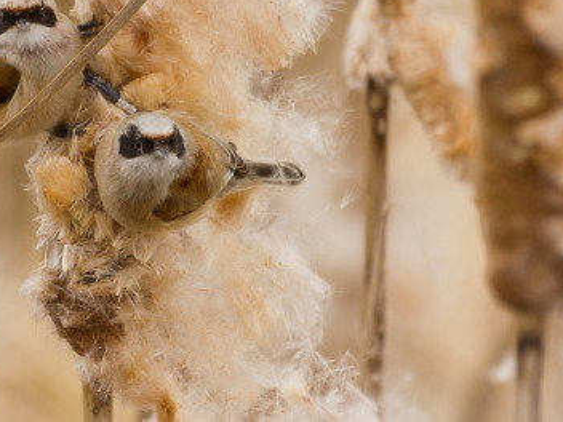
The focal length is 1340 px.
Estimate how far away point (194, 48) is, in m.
0.48
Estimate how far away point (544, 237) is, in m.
0.49
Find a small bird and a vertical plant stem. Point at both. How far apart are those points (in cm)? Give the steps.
Small bird: pixel (3, 71), depth ≈ 49.9 cm
Vertical plant stem: pixel (375, 237), depth ≈ 53.7 cm
Difference across the image ≈ 15.6 cm
Depth difference = 53.7 - 49.9 = 3.8 cm
Total distance = √(difference across the image² + depth difference²) = √(15.6² + 3.8²) = 16.1 cm
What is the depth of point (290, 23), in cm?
49.2
